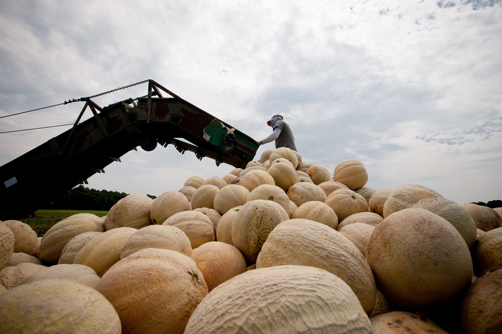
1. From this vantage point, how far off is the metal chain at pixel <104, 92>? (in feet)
12.8 feet
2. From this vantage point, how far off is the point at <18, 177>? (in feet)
12.0 feet
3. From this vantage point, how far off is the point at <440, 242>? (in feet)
5.1 feet
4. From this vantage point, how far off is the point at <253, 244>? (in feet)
6.5 feet
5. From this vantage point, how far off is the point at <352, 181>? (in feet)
10.9 feet
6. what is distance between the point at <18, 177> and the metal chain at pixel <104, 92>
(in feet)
5.4 feet
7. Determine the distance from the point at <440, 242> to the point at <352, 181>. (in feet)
6.0 feet
